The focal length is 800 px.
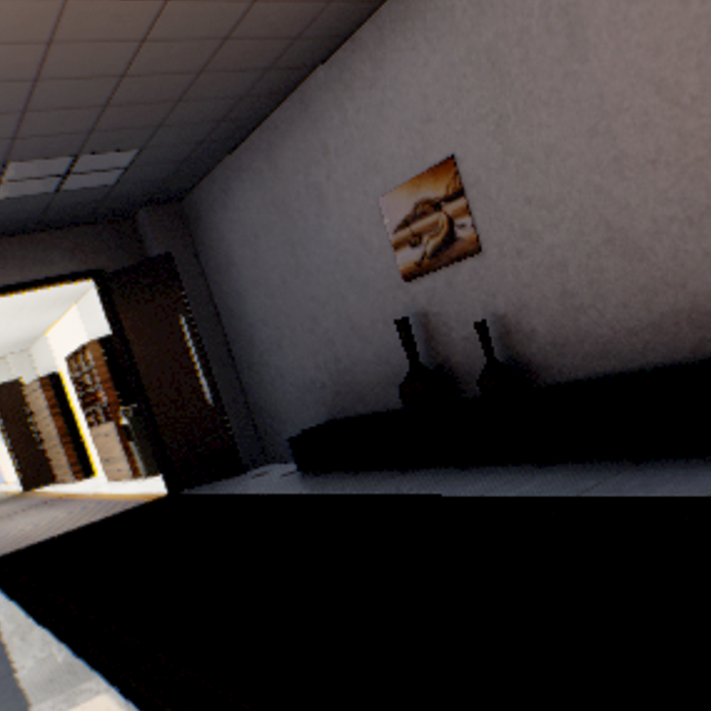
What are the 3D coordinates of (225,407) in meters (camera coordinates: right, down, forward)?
(-1.31, 0.60, 9.14)

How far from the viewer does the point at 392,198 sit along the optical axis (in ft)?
18.9

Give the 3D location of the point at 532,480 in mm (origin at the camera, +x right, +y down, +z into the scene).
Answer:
(966, 673, 4138)

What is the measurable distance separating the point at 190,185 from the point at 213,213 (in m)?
0.37

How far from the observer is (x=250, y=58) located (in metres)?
5.70

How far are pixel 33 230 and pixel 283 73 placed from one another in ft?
12.8

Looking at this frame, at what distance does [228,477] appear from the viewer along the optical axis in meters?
8.96

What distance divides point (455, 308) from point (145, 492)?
6.19 metres

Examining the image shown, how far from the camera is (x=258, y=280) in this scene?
8137 mm

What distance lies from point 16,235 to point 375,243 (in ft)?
14.5

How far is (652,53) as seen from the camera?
12.0 feet

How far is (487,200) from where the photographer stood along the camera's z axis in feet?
16.2

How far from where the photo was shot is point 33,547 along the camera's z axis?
8343mm

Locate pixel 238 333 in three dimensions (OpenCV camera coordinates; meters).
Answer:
(-1.15, -0.21, 8.94)

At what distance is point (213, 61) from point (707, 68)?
3338 mm

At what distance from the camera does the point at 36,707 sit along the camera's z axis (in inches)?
127

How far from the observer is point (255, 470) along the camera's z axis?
8986 mm
